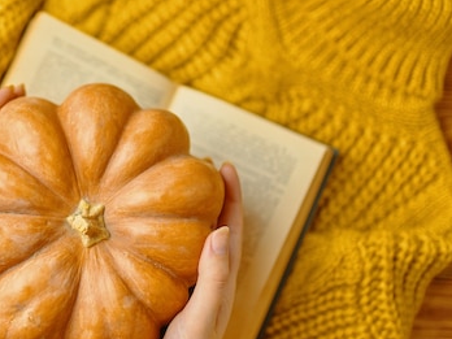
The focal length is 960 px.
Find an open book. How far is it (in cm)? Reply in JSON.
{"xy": [216, 138], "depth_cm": 72.9}
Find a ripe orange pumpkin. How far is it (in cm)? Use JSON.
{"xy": [83, 227], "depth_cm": 56.5}
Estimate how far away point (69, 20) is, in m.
0.744
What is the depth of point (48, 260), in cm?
57.2
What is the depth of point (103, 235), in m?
0.574
